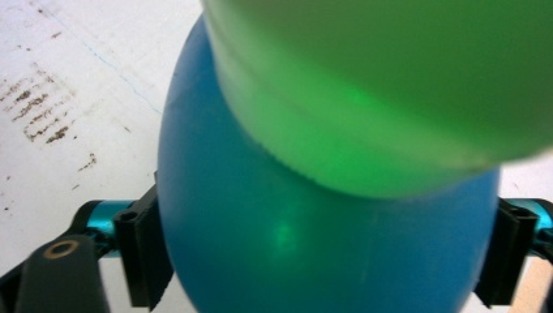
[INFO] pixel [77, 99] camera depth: 8.5 in.
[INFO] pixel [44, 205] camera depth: 7.3 in.
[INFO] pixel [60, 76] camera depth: 8.7 in.
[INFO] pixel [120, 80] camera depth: 8.9 in.
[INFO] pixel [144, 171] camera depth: 7.9 in.
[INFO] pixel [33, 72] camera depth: 8.7 in.
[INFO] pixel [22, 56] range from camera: 8.9 in.
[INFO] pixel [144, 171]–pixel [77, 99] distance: 3.2 in.
